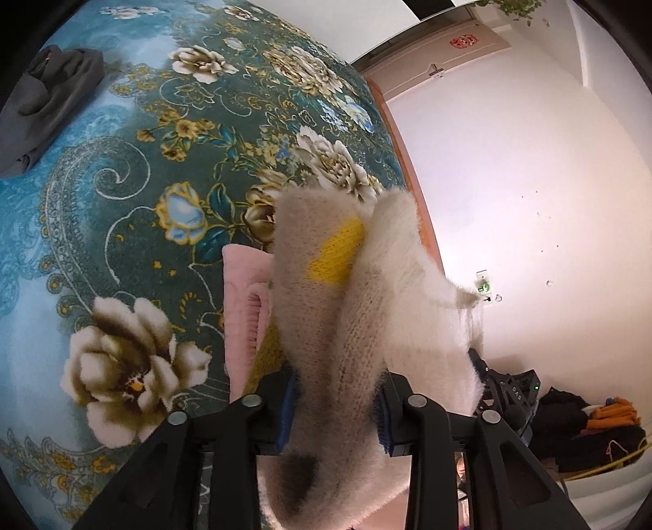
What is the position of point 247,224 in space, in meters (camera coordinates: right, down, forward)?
(-0.110, -0.083, 0.317)

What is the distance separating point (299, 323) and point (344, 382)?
3.1 cm

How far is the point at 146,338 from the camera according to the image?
19.3cm

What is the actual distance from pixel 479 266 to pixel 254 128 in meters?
1.742

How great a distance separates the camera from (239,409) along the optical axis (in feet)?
0.226

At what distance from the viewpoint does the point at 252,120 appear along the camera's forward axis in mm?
367

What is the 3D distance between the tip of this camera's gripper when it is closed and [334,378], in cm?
4.1

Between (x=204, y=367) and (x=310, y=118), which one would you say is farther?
(x=310, y=118)

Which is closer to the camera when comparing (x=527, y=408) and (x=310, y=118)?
(x=527, y=408)

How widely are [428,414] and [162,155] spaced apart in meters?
0.369

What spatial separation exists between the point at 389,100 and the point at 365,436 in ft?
10.031

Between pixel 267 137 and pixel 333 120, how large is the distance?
0.297 meters

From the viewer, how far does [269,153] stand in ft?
1.241

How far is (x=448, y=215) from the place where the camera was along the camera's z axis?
1.780m

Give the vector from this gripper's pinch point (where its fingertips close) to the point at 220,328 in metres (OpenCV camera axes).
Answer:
(-0.121, 0.012, 0.125)

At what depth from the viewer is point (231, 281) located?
25.8 cm

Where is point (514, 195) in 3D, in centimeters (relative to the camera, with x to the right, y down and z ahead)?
(136.3, -66.8, 138.0)

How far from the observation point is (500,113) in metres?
1.374

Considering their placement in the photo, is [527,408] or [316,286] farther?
[527,408]

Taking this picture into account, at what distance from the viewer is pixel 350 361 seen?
3.49 inches

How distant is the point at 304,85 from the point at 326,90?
12.2 cm

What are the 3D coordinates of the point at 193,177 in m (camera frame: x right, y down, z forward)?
(-0.178, -0.142, 0.269)

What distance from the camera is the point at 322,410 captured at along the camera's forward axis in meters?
0.092

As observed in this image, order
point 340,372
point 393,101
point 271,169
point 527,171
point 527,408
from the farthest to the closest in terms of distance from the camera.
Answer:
point 393,101
point 527,171
point 271,169
point 527,408
point 340,372

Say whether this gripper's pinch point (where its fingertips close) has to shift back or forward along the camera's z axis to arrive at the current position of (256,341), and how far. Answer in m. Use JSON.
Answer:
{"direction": "forward", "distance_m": 0.107}

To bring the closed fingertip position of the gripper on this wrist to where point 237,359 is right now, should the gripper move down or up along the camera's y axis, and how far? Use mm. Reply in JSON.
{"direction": "down", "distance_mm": 41}

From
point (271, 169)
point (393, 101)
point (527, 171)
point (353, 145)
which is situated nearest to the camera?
point (271, 169)
